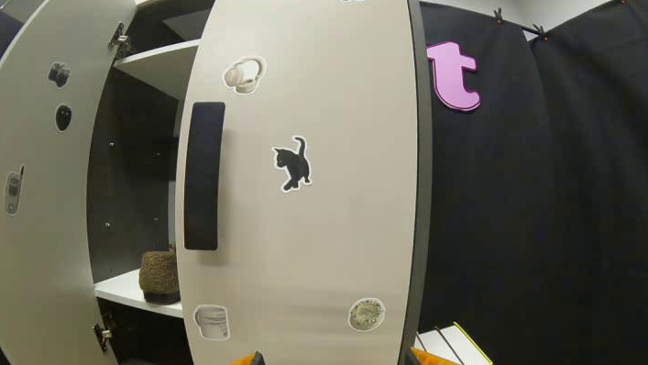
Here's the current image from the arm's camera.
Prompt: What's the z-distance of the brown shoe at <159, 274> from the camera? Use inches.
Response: approx. 13.6 inches

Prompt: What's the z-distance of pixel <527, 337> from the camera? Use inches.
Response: approx. 27.3 inches

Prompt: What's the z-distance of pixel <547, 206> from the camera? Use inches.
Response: approx. 30.0 inches

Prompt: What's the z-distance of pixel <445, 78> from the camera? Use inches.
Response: approx. 34.6 inches

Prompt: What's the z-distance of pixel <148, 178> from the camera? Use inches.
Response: approx. 22.7 inches

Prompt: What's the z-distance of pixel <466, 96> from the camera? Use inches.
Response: approx. 34.0 inches

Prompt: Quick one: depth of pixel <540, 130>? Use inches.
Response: approx. 31.6 inches

